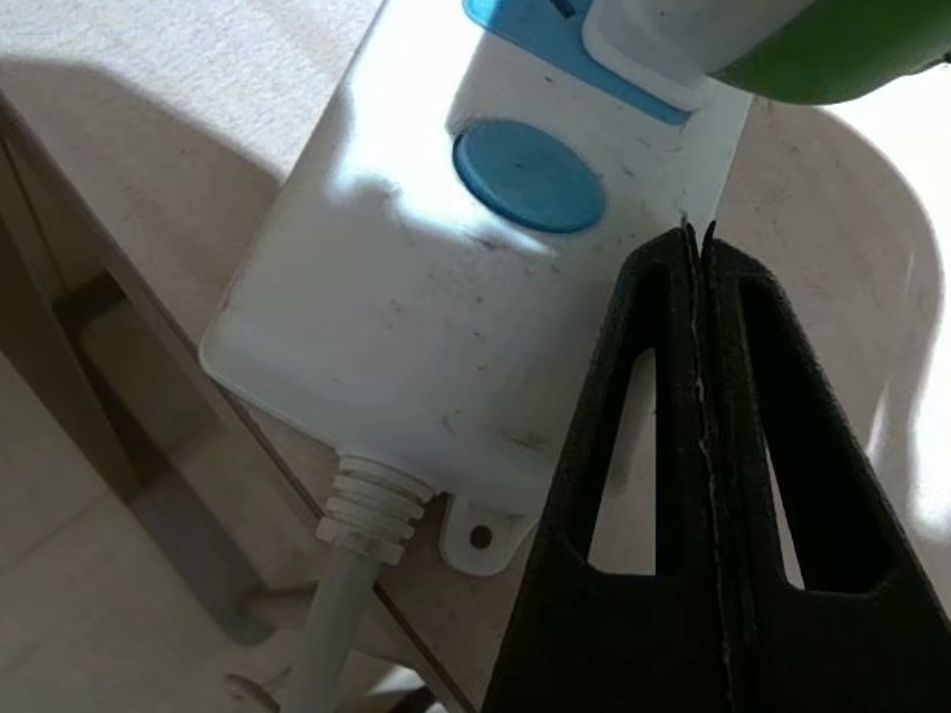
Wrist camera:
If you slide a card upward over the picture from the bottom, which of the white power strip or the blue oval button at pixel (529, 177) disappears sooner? The white power strip
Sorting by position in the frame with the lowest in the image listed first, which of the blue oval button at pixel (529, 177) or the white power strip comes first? The white power strip
